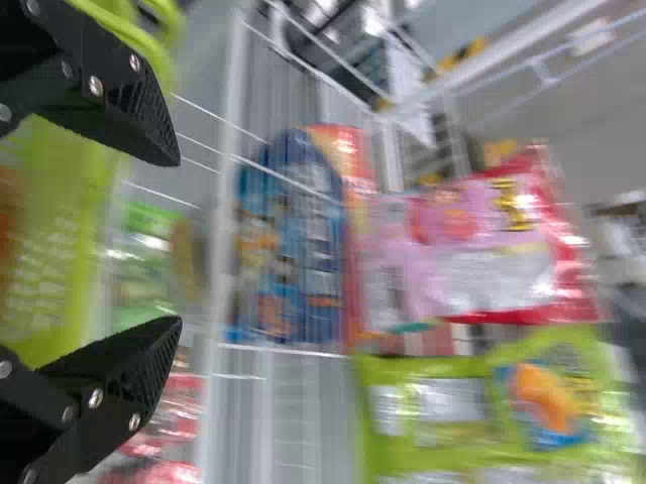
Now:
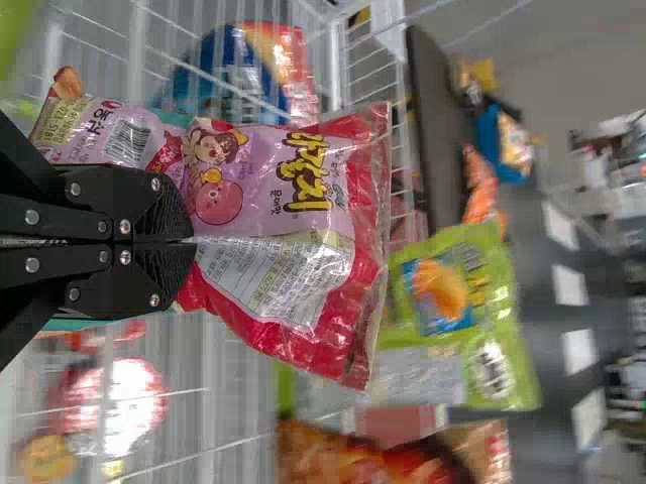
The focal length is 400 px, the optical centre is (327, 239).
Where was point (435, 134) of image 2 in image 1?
hidden
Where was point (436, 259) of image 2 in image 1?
[536, 363]
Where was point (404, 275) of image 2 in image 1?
[503, 381]
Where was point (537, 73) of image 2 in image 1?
[558, 150]
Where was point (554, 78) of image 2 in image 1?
[575, 154]
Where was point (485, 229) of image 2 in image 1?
[582, 329]
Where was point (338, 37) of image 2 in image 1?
[391, 132]
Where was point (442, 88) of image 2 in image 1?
[469, 168]
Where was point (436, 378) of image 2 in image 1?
out of view
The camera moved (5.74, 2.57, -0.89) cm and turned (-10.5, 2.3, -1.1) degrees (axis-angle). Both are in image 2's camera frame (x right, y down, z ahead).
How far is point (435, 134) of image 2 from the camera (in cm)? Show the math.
Same point in image 1: hidden, so can't triangulate
Depth ≈ 123.9 cm
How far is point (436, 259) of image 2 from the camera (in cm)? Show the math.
Same point in image 1: (536, 363)
Lens distortion: small
With the camera's turn undone = (536, 363) rotated by (10.5, -2.3, 1.1) degrees = (507, 288)
Shift in x = 507 - 436 = 71 px
Pixels from centre = 507 - 327 = 180 px
Depth = (focal length × move right - pixels from centre × move ahead) / shift = (400 × 5.74 - 180 × (-0.89)) / 71 = (2296 - (-160.2)) / 71 = 2456.2 / 71 = 34.6 cm
